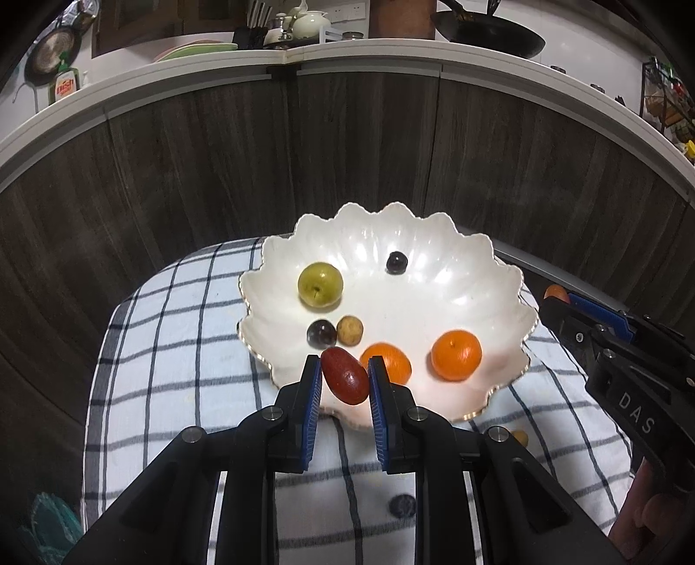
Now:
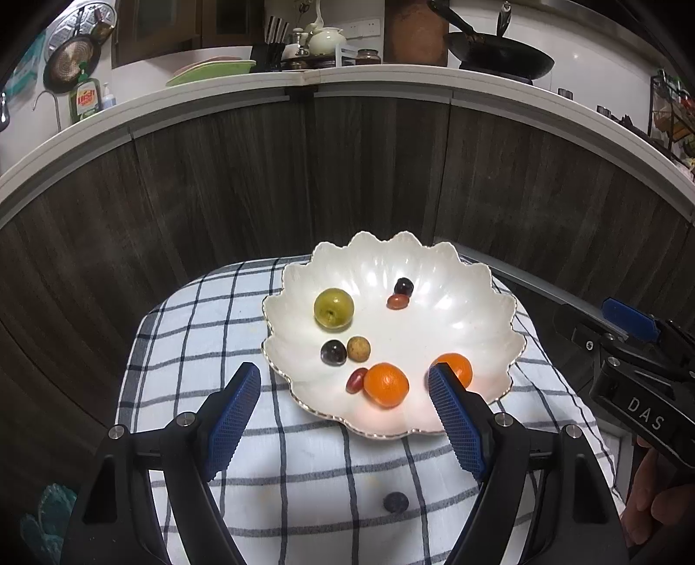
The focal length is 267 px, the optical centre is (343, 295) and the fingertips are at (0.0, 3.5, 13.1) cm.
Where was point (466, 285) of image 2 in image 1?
[466, 257]
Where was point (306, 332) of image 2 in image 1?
[289, 312]
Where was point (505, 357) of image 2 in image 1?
[517, 333]
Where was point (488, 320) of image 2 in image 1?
[494, 293]
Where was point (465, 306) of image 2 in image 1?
[466, 279]
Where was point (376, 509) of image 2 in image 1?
[381, 515]
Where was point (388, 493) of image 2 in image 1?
[394, 495]
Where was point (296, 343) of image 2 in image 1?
[277, 324]
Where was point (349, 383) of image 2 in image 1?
[340, 370]
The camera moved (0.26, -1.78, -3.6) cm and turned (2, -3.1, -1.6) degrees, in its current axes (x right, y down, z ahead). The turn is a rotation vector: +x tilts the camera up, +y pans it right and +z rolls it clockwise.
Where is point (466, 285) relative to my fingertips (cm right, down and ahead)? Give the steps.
Match in image 1: (466, 257)
Lens distortion: small
Corrected for the turn = (466, 257) rotated by (-2, 3.1, 1.6) degrees = (484, 269)
Disparity in x = 484 - 466 = 18 px
Pixels from centre = 484 - 343 = 141 px
Depth = (focal length * move right - pixels from centre * move ahead) / disparity = (267 * 0.26 - 141 * (-3.6)) / 18 = (69.42 - (-507.6)) / 18 = 577.02 / 18 = 32.1 cm
Right of the camera ~ 15.9 cm
Down from the camera ~ -1.3 cm
Offset = (right, down, depth) - fingertips = (15.9, -1.3, 32.1) - (0.0, 3.5, 13.1) = (15.9, -4.8, 19.0) cm
Is that point where the fingertips would close? no
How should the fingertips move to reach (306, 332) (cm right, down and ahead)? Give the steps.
Match in image 1: (289, 312)
Lens distortion: small
Corrected for the turn = (289, 312) rotated by (-2, 3.1, 1.6) degrees = (303, 320)
Disparity in y = 320 - 332 = -12 px
Pixels from centre = 320 - 295 = 25 px
Depth = (focal length * move down - pixels from centre * move ahead) / disparity = (267 * (-1.78) - 25 * (-3.6)) / (-12) = (-475.26 - (-90)) / (-12) = -385.26 / (-12) = 32.1 cm
Right of the camera ~ -4.6 cm
Down from the camera ~ 4.5 cm
Offset = (right, down, depth) - fingertips = (-4.6, 4.5, 32.1) - (0.0, 3.5, 13.1) = (-4.6, 1.0, 19.0) cm
Is that point where the fingertips would close? no
